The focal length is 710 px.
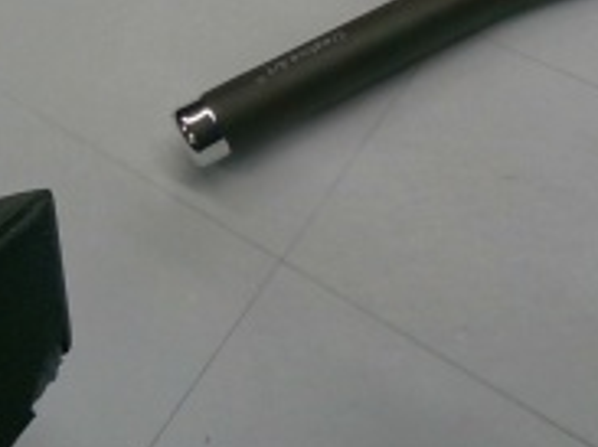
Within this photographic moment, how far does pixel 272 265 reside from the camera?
0.20m

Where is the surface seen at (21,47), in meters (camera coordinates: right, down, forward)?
(-0.093, -0.060, 0.242)

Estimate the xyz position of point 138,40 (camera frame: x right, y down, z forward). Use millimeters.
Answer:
(-52, -61, 235)

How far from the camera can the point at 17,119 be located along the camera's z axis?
0.23 meters

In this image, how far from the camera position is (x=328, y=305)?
190mm

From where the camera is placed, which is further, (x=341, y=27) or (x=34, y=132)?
(x=34, y=132)

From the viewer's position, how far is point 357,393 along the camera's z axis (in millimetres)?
180

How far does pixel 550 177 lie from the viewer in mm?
193

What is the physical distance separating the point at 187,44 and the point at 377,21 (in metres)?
0.07

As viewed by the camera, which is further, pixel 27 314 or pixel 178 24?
pixel 178 24

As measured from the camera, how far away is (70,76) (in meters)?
0.23

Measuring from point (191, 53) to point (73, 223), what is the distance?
0.07 metres

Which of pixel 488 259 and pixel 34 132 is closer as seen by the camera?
pixel 488 259

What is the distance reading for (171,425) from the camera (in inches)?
7.29

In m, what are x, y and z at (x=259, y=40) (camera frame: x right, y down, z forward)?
(-0.012, -0.059, 0.227)

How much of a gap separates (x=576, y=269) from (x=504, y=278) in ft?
0.06

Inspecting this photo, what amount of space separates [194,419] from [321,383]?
33mm

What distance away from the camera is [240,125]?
0.20 metres

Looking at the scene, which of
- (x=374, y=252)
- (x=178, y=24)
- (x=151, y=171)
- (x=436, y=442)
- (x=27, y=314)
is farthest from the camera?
(x=178, y=24)

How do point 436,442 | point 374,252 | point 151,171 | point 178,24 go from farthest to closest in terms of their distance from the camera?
point 178,24, point 151,171, point 374,252, point 436,442

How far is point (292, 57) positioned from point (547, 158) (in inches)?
3.05

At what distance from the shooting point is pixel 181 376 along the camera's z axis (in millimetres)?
189
